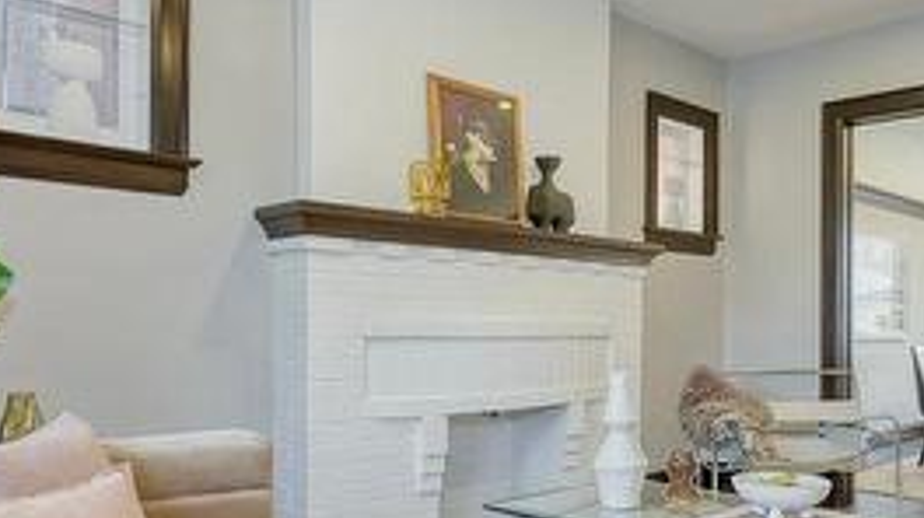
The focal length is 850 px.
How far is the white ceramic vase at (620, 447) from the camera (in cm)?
215.6
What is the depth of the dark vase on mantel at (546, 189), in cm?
377.1
